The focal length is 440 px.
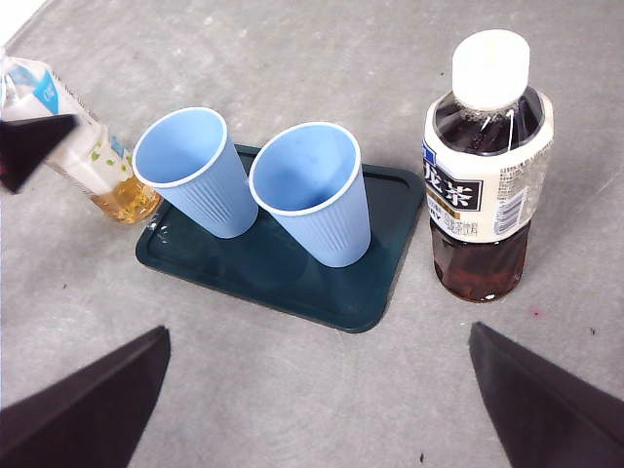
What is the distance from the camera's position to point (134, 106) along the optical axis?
0.588 metres

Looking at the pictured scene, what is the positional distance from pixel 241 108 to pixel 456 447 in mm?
418

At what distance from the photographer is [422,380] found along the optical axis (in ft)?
1.062

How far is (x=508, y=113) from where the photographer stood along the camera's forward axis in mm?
196

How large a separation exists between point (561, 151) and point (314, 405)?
11.81 inches

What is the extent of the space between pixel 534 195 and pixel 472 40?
9.0 centimetres

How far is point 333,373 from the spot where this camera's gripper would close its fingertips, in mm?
235

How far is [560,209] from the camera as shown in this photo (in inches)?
14.23

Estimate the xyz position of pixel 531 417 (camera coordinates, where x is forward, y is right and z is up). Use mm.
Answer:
(92, 44, -39)

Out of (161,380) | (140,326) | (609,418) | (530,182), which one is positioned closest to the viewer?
(609,418)

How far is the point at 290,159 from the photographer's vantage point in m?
0.350

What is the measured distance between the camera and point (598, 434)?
0.073 m

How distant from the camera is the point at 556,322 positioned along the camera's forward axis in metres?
0.320

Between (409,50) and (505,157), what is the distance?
0.348 meters

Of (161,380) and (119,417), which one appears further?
(161,380)

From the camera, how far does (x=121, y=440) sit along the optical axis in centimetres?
9.9

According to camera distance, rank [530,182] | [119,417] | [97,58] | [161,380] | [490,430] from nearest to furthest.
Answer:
1. [119,417]
2. [161,380]
3. [530,182]
4. [490,430]
5. [97,58]

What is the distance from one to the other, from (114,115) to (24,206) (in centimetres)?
16.0

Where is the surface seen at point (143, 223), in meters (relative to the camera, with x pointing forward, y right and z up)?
(0.476, -0.190, 0.010)

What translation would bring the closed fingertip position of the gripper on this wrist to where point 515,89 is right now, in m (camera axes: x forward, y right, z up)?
(0.064, 0.082, 0.090)

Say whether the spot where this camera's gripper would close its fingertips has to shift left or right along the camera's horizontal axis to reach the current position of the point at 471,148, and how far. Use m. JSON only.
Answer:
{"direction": "right", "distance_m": 0.069}

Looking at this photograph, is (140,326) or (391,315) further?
(140,326)

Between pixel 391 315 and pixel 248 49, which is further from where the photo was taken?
pixel 248 49

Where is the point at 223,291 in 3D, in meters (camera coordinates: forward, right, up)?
(0.401, -0.088, -0.053)

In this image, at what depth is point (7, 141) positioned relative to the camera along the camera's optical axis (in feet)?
1.110

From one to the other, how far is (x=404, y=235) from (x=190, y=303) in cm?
20.6

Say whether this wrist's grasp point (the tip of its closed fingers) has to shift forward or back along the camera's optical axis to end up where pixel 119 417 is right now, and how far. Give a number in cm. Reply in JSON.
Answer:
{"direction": "back", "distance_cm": 2.6}
